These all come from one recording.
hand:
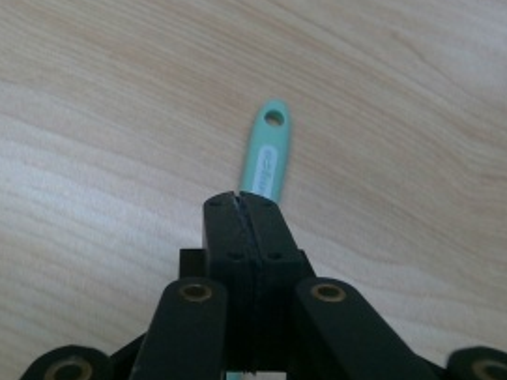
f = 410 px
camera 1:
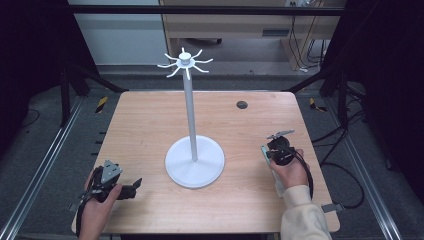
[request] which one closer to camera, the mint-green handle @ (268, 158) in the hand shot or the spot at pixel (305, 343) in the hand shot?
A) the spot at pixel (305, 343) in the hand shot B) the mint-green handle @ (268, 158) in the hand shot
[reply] A) the spot at pixel (305, 343) in the hand shot
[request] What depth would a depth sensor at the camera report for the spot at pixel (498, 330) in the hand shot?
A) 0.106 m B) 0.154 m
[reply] B) 0.154 m
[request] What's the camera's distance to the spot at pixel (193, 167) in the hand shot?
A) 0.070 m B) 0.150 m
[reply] B) 0.150 m
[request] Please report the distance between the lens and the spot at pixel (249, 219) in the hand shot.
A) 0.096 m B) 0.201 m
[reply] A) 0.096 m
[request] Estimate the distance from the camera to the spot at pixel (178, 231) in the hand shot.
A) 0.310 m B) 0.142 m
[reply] B) 0.142 m
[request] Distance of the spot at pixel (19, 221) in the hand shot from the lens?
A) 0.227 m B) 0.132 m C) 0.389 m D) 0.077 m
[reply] B) 0.132 m
